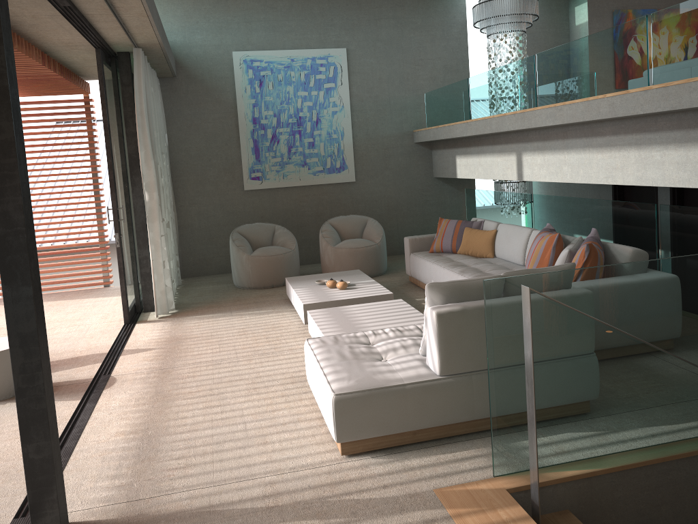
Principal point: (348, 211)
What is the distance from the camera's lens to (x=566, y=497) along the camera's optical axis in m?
2.92

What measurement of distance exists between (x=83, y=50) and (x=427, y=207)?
218 inches

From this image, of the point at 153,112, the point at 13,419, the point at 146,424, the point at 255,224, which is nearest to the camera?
the point at 146,424

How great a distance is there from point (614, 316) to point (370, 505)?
151 centimetres

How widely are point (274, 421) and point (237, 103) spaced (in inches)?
239

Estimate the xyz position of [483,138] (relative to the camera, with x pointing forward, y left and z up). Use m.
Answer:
(7.83, -1.75, 0.94)

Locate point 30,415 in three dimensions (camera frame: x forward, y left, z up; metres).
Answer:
(2.63, 1.39, -0.89)

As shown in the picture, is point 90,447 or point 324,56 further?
point 324,56

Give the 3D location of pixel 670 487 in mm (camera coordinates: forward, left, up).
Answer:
(3047, -1626, -1395)

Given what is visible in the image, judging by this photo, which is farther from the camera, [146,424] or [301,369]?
[301,369]

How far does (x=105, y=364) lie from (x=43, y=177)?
998 centimetres

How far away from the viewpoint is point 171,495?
299 centimetres

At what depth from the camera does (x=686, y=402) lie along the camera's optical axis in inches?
124

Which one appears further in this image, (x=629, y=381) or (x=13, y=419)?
(x=13, y=419)

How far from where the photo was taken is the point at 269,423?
3.74 meters

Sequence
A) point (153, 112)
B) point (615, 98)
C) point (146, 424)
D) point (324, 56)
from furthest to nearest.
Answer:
1. point (324, 56)
2. point (153, 112)
3. point (615, 98)
4. point (146, 424)

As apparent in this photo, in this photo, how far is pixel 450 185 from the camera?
386 inches

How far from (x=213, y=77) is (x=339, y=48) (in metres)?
1.96

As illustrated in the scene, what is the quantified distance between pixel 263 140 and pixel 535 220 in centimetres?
409

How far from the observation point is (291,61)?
9075 millimetres

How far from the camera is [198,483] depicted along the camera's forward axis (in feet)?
10.1

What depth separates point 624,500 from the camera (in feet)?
9.81

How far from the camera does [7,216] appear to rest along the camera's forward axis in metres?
2.56
